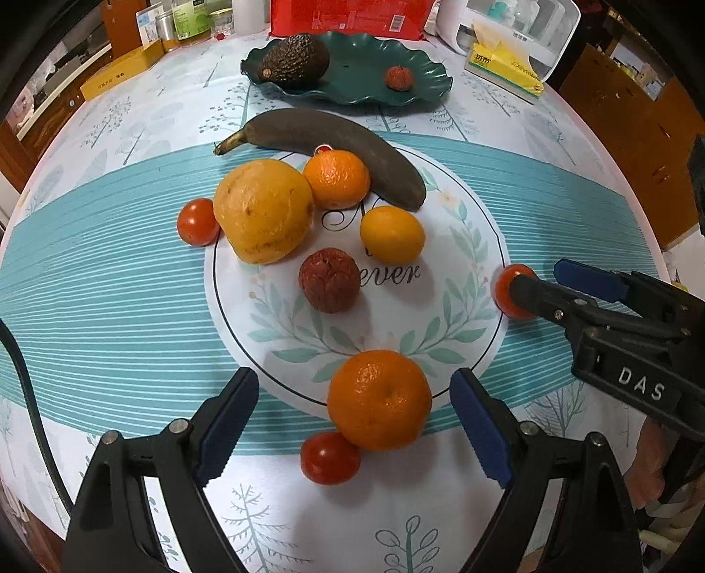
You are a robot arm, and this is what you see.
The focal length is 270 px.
How long would a straight line from the lychee @ (399, 78) to the green plate @ (353, 87) be? [mm] Just the number. Answer: 50
how far between the tangerine @ (337, 179) and the small yellow citrus @ (392, 235)
[mm] Just the number. Answer: 43
how wide the small yellow citrus is? [mm] Just the number. Answer: 37
Which is nearer to the camera, would you say: the tangerine or the tomato? Answer: tomato
I'm trying to tell which is farther from the camera, the dark red wrinkled fruit @ (329, 280) or the green plate. Answer: green plate
what depth is the large yellow-orange fruit @ (261, 210) at
[mm] Just the number. Answer: 113
